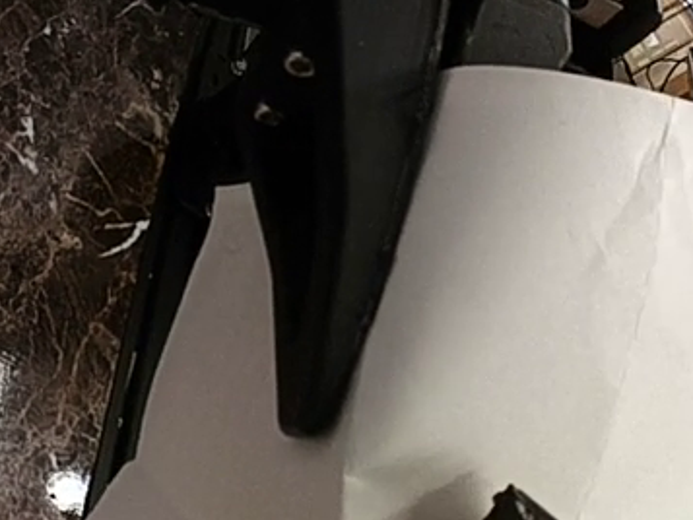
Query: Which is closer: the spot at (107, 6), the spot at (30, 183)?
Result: spot at (30, 183)
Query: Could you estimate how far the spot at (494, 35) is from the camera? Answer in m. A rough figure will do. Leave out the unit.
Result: 0.10
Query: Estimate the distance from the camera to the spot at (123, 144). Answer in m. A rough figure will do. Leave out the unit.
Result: 0.46
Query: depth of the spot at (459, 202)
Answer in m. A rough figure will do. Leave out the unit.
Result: 0.10
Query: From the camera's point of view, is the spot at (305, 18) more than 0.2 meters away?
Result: No
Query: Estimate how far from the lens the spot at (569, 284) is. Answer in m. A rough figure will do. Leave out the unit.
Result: 0.10
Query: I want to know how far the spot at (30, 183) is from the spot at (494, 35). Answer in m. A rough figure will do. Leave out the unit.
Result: 0.36
